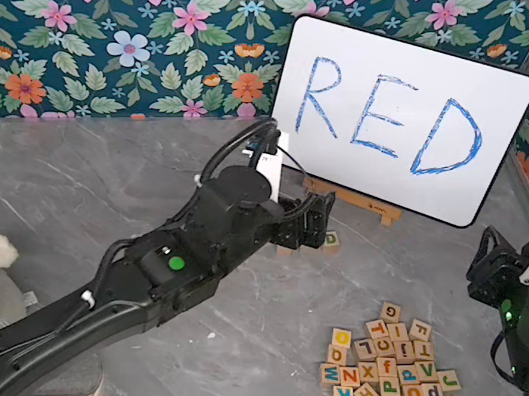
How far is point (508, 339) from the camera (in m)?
0.568
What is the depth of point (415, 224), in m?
1.045
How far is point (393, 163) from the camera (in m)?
0.991
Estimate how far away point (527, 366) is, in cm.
52.9
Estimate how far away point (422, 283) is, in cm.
97.6
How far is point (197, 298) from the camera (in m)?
0.550
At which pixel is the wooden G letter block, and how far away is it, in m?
(390, 313), 0.906 m
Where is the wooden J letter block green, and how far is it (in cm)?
(449, 381), 83.9 cm
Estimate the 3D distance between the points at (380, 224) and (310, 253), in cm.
15.7
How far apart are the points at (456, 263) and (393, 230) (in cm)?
12.6
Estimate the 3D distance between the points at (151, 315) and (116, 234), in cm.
55.5
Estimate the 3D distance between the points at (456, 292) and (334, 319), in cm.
23.2
